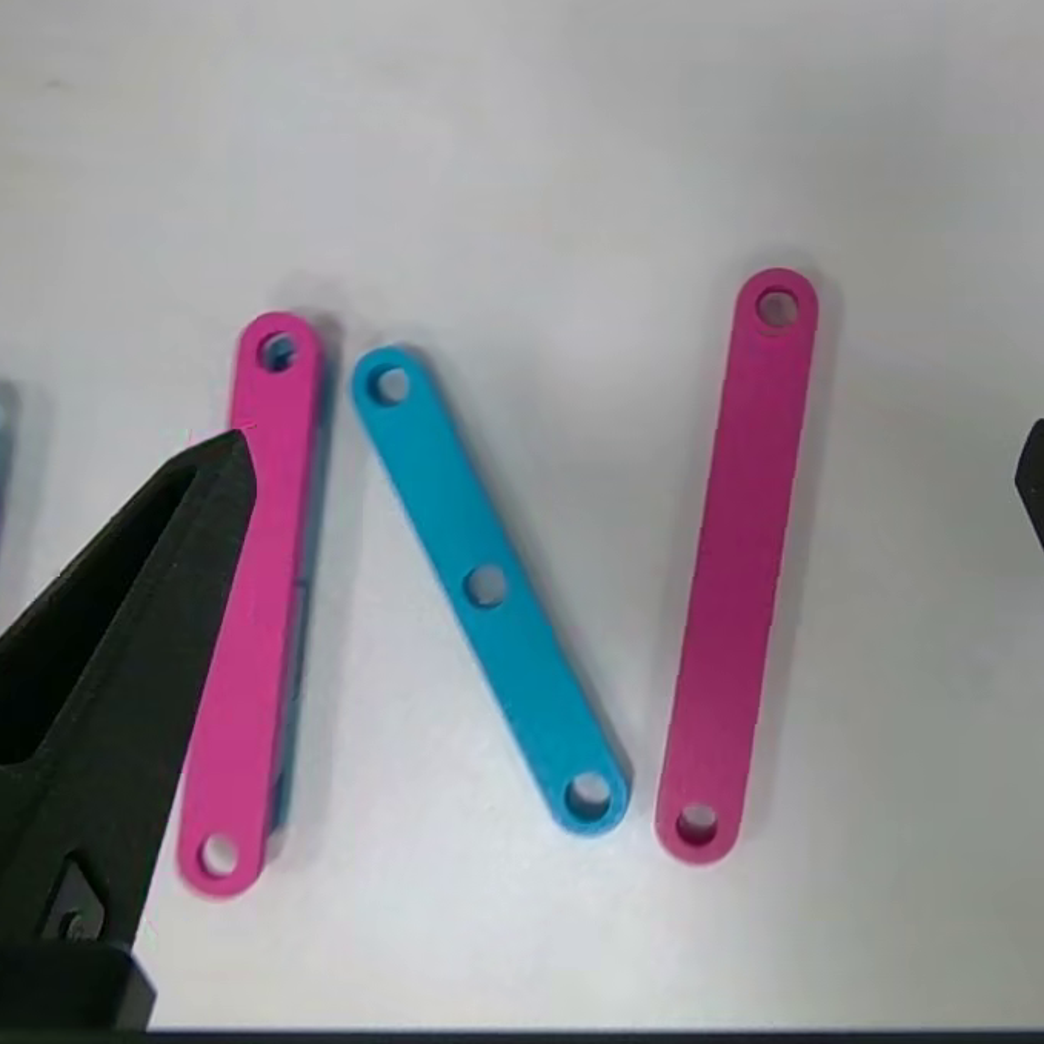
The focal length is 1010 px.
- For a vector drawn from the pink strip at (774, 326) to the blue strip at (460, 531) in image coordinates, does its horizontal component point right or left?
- Left.
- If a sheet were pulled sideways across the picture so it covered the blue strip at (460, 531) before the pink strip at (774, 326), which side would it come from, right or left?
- Left.
